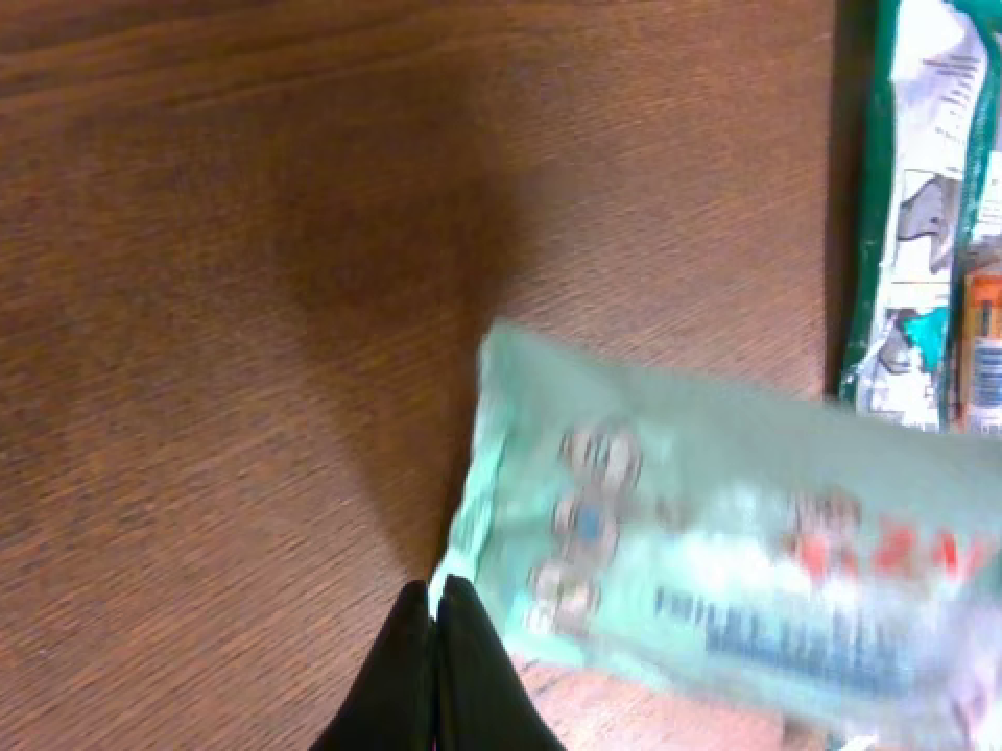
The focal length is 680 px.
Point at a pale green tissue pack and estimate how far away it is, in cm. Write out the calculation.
Location: (725, 541)
Edges: (734, 698), (805, 404)
Span in the image = √((805 − 734)² + (698 − 404)²) = 302 px
True span ≈ 5.7 cm
Depth = focal length × true span ÷ span in the image = 680 × 5.7 ÷ 302 = 12.8 cm
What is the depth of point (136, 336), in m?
0.119
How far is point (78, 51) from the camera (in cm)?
11.0
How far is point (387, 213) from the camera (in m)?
0.144
